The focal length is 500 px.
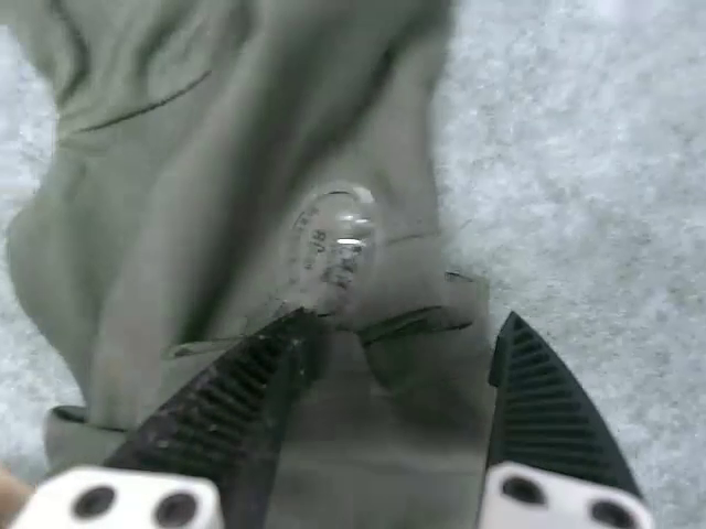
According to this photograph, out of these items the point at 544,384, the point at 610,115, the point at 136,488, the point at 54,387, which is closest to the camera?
the point at 136,488

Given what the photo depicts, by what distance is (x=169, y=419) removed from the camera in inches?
3.59

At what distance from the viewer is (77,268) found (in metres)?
0.147

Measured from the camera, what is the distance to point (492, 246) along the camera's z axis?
5.79 inches

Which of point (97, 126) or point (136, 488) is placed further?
point (97, 126)

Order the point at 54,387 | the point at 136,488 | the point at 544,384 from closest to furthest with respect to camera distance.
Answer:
the point at 136,488 < the point at 544,384 < the point at 54,387

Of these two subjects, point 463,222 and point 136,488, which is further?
point 463,222

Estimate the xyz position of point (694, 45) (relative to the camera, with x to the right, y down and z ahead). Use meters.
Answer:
(0.087, -0.053, 0.125)

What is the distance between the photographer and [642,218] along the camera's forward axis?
14.2 cm

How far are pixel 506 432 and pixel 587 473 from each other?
1.4cm

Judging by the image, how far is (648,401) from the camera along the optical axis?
16.3cm

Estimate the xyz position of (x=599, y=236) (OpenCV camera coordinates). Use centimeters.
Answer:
(7.3, -0.6, 14.5)

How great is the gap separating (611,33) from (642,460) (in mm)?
138

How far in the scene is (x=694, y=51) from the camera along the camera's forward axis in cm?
12.6

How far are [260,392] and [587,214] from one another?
0.337 ft

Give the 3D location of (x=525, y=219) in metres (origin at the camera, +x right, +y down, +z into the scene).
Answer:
(0.051, -0.011, 0.144)

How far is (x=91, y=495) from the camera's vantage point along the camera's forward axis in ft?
0.241

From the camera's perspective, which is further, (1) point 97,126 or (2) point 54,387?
(2) point 54,387

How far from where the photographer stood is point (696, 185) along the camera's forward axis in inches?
5.40

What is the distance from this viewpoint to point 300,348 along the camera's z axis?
4.87 inches

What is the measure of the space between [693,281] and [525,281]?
0.048 metres

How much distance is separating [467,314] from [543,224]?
0.111ft

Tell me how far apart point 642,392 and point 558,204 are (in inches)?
2.80
